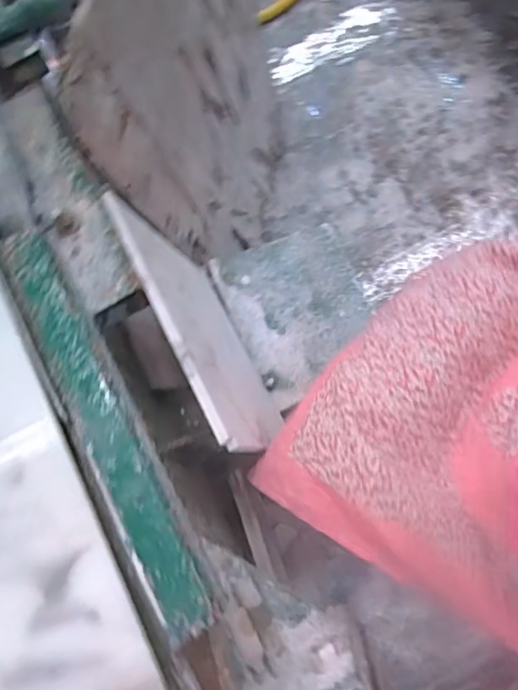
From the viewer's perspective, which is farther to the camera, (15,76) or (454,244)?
(454,244)

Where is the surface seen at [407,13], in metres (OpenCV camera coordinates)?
(0.391, -0.872, 1.355)

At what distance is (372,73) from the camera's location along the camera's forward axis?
53.15 inches

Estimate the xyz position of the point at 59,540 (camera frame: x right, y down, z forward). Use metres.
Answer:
(-0.150, 0.145, 0.455)

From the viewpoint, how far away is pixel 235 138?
3.395 feet

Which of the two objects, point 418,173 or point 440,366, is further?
point 418,173

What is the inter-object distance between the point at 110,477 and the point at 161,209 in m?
0.459

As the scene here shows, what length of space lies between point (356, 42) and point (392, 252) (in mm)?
579

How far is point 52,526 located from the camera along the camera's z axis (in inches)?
18.04

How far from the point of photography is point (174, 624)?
0.439 m

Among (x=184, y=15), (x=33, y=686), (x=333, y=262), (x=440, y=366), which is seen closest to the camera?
(x=33, y=686)

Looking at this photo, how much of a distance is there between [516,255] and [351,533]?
0.317 m

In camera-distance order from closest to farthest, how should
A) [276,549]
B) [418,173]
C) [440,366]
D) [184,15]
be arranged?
1. [440,366]
2. [184,15]
3. [276,549]
4. [418,173]

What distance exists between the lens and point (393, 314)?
0.574 m

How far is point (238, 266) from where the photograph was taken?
91.1 centimetres

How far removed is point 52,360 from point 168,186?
407 mm

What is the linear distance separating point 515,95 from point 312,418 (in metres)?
1.167

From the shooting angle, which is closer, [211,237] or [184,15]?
[184,15]

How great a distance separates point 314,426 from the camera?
1.844 ft

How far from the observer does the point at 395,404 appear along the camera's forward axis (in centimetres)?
53.1

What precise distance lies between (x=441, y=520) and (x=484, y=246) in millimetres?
274

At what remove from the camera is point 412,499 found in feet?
1.624

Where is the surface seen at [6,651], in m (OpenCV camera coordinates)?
(-0.179, 0.216, 0.441)
